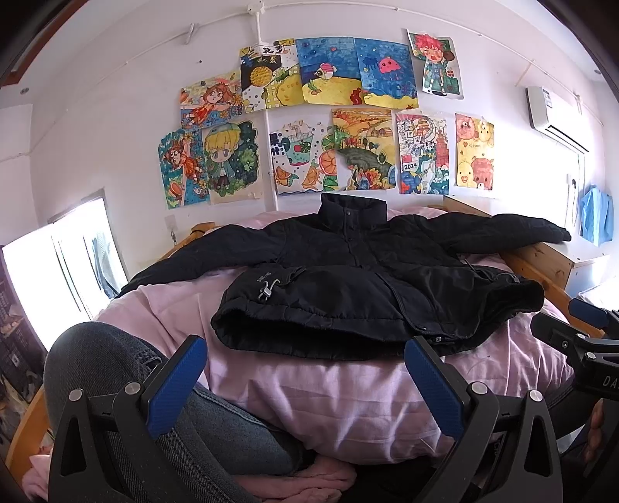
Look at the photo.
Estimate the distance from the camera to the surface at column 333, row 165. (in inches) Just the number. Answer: 36.3
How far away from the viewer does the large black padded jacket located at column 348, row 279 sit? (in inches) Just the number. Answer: 12.4
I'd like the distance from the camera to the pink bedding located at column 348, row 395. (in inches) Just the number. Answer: 8.7
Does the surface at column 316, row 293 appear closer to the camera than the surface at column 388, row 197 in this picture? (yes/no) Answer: yes
